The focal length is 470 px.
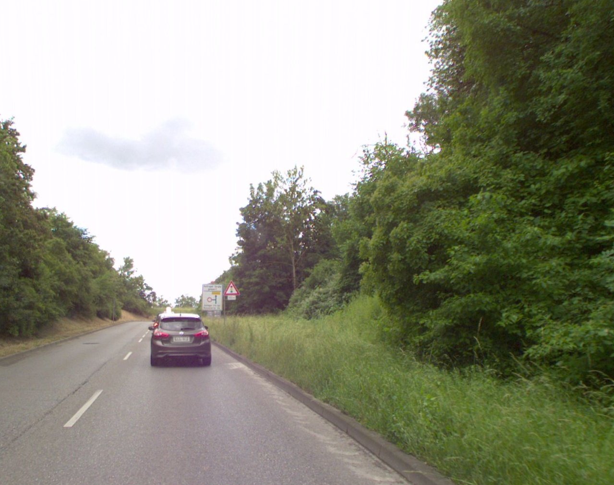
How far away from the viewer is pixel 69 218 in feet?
121

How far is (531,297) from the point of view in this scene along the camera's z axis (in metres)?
7.34

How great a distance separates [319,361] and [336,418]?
224 centimetres

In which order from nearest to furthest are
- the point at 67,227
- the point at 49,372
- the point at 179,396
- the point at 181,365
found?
1. the point at 179,396
2. the point at 49,372
3. the point at 181,365
4. the point at 67,227

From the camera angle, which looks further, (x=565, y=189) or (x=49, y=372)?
(x=49, y=372)

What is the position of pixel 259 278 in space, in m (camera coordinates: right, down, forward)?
(-4.45, 3.26, 42.02)

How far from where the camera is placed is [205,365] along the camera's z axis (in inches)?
506

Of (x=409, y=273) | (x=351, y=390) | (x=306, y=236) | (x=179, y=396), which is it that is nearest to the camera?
(x=351, y=390)

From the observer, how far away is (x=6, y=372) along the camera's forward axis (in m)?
10.4

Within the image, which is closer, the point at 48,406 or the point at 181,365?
the point at 48,406

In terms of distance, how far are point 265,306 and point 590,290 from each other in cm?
3681

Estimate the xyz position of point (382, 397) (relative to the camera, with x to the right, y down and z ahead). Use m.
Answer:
(0.83, 1.75, 5.41)

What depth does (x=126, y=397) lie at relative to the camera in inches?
302

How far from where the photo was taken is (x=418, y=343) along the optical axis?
10.1m

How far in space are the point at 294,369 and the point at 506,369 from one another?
3.45 m

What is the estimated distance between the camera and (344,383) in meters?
6.87

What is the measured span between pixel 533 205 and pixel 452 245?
1802mm

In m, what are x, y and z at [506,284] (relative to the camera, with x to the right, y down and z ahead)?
(2.85, 0.66, 7.68)

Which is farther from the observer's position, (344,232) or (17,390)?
(344,232)

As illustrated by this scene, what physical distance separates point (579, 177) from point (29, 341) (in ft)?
68.4

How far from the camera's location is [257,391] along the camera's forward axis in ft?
28.6

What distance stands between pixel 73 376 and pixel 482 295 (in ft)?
28.9

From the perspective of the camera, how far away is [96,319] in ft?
152
